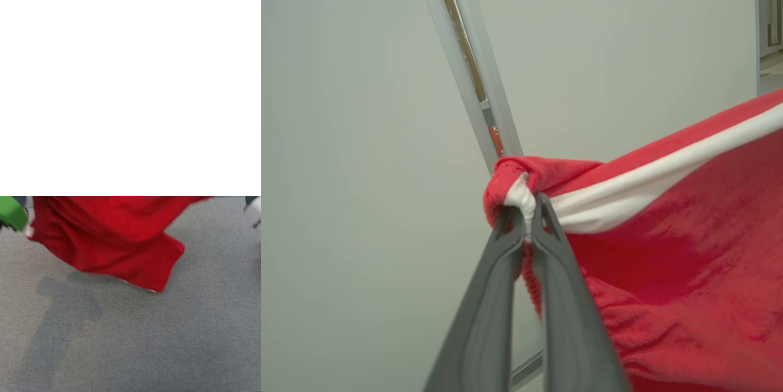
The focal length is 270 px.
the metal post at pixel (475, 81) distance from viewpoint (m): 0.511
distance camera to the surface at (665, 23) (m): 0.636
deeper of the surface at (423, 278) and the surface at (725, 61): surface at (725, 61)
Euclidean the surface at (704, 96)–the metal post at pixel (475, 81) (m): 0.656
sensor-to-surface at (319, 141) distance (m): 0.434
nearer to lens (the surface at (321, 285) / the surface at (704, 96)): surface at (321, 285)
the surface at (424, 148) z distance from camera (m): 0.502
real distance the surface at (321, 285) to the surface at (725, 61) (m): 1.145
